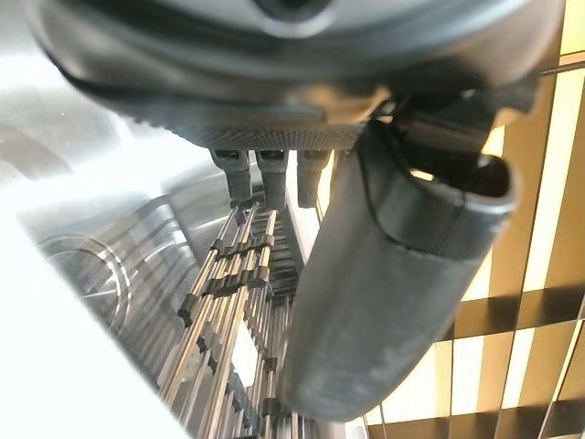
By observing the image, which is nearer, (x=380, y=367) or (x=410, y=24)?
(x=410, y=24)

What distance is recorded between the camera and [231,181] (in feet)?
0.420

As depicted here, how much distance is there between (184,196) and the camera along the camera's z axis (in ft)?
1.626

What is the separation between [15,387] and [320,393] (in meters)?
0.105

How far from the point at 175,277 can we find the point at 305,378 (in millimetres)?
453

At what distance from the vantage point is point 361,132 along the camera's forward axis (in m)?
0.063

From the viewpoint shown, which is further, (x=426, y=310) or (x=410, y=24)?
(x=426, y=310)

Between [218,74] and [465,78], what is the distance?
44mm

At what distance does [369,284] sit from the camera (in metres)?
0.063

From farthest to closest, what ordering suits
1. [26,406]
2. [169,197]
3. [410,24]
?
[169,197], [26,406], [410,24]

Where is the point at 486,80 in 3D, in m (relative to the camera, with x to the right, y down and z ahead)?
(0.033, -0.027, 0.050)

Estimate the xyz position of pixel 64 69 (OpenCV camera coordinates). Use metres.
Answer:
(-0.047, -0.032, 0.054)

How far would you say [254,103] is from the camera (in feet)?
0.183

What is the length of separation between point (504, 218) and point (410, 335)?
34 millimetres

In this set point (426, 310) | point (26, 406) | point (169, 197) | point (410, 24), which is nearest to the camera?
point (410, 24)

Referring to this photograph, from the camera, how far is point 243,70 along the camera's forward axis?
0.157ft

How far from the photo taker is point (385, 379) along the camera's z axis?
0.254ft

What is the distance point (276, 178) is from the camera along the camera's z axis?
5.93 inches

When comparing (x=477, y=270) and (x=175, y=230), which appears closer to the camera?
(x=477, y=270)

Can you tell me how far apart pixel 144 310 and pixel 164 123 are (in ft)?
1.395

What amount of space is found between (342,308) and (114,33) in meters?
0.069

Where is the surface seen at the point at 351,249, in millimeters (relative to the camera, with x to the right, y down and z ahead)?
(11, 4, 63)

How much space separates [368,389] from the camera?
0.081 m
